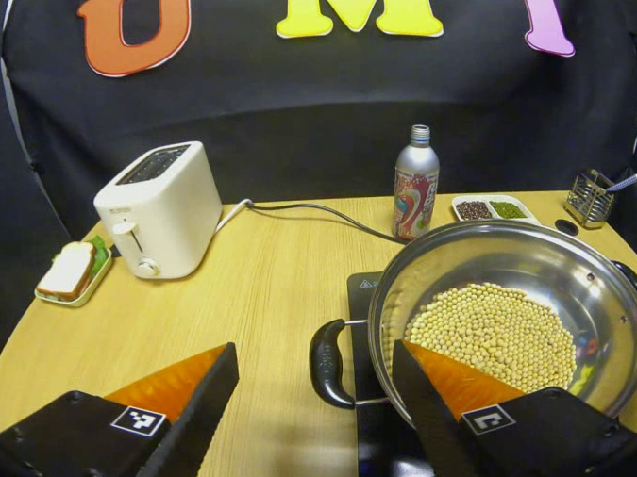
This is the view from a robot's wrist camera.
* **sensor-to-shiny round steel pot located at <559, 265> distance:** 9.8 inches
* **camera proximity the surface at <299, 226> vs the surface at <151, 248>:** The surface at <151, 248>
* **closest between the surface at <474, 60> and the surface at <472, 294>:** The surface at <472, 294>
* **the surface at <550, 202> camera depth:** 18.4 inches
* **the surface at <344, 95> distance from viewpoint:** 20.8 inches
